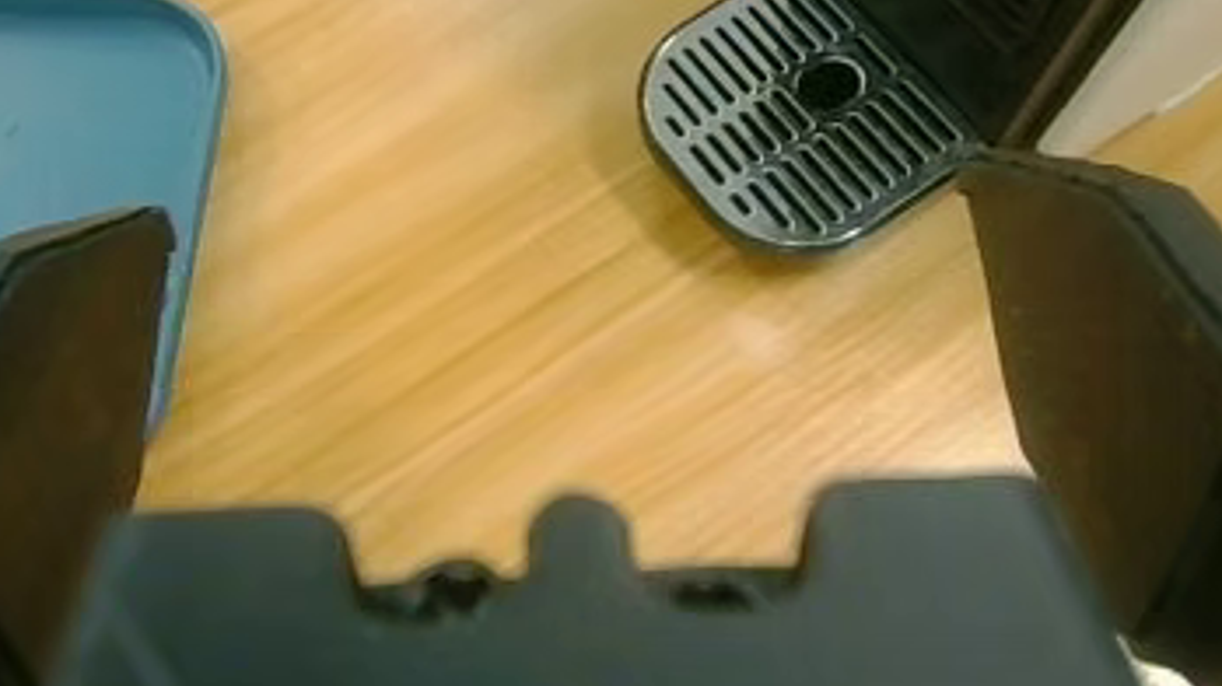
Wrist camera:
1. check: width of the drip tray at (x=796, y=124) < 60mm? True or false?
false
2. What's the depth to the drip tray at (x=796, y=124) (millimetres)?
293
